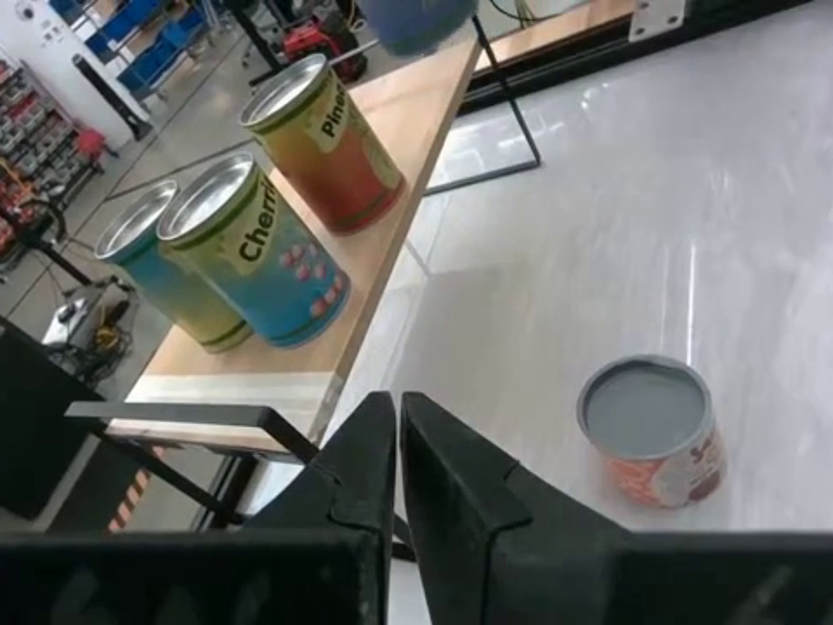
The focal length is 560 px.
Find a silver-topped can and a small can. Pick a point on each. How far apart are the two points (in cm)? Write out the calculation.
Silver-topped can: pixel (172, 287), depth ≈ 34.7 cm
Small can: pixel (302, 118), depth ≈ 32.9 cm
Gap across the image ≈ 12.7 cm
Depth gap = 34.7 - 32.9 = 1.8 cm
Distance = sqrt(gap across the image^2 + depth gap^2) = sqrt(12.7^2 + 1.8^2) = 12.8 cm
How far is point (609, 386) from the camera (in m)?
0.307
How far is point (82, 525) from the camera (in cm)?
214.8
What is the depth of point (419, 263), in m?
0.573
